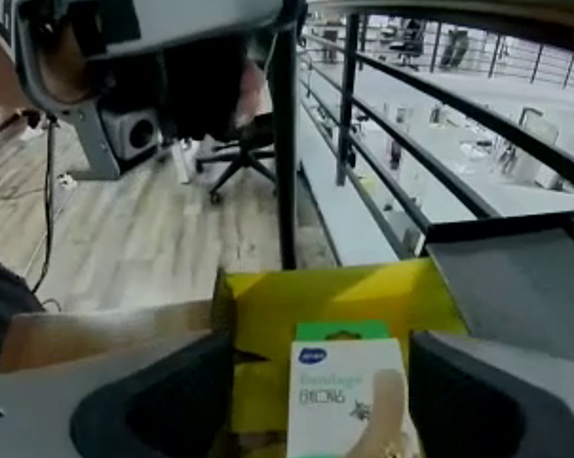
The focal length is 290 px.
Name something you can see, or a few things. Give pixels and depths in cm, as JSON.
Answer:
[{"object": "small green-and-white package", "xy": [354, 428], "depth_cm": 13.7}]

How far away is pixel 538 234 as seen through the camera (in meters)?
0.181

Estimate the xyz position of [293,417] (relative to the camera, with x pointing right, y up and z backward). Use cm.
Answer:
(0.2, -10.1, -14.3)

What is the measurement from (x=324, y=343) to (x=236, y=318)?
0.068 m

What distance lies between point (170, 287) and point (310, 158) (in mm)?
1151

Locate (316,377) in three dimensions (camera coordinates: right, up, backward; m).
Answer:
(0.016, -0.086, -0.159)

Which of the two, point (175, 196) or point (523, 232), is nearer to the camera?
point (523, 232)

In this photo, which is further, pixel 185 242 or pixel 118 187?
pixel 118 187

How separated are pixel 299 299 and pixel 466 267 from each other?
4.56 inches

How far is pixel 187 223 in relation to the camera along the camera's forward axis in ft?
4.390

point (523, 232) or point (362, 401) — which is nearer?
point (362, 401)

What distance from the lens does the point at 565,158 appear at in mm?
294

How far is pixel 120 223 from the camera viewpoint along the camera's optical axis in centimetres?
133.0

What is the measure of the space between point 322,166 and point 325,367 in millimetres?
1649

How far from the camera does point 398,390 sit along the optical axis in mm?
150

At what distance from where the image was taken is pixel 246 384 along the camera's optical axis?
180 millimetres

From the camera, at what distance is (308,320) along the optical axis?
20.8cm

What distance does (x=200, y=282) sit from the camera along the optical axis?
1.122m
